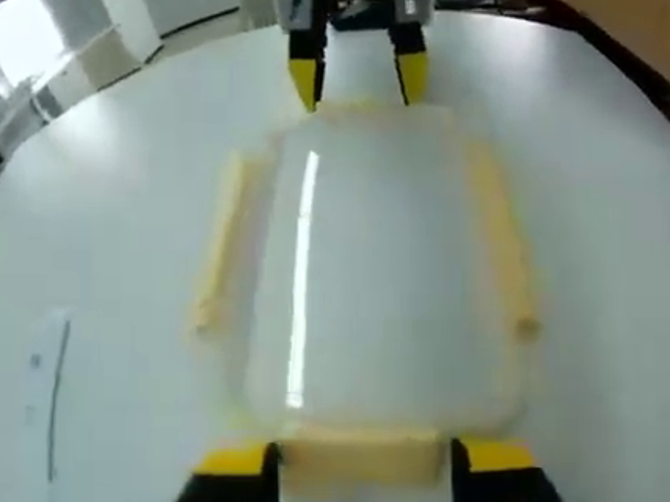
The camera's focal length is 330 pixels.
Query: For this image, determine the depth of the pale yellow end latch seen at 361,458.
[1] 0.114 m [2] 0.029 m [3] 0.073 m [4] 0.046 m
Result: 1
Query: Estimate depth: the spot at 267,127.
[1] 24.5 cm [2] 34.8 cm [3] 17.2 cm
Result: 1
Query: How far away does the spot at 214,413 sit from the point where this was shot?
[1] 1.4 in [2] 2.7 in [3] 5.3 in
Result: 3
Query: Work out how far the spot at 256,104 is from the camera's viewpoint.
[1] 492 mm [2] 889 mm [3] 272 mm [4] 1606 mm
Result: 3
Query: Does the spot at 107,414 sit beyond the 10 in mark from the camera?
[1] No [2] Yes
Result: 1
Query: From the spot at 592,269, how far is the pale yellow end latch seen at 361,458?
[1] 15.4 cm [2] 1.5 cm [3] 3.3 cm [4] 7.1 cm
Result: 1
